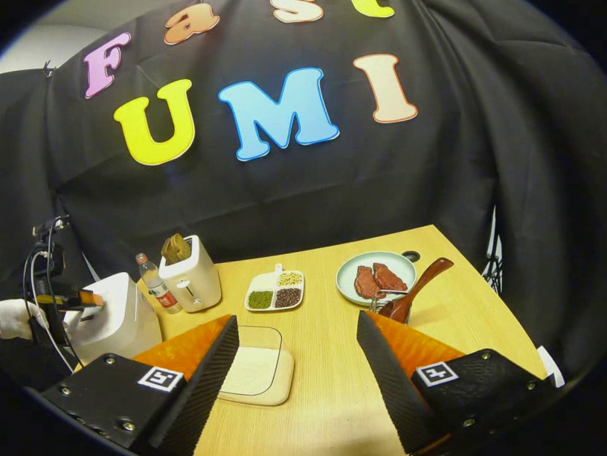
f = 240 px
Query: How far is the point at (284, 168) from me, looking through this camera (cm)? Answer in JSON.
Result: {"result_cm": 74.7}
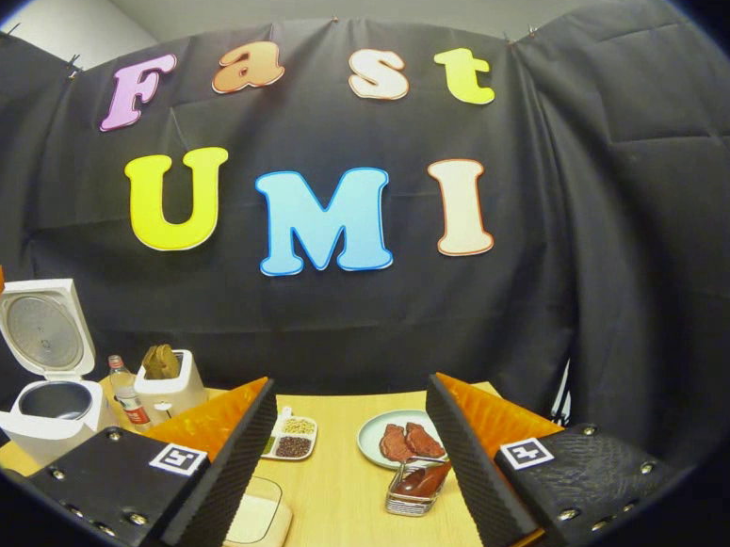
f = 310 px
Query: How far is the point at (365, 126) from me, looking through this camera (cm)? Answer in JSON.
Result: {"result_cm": 75.2}
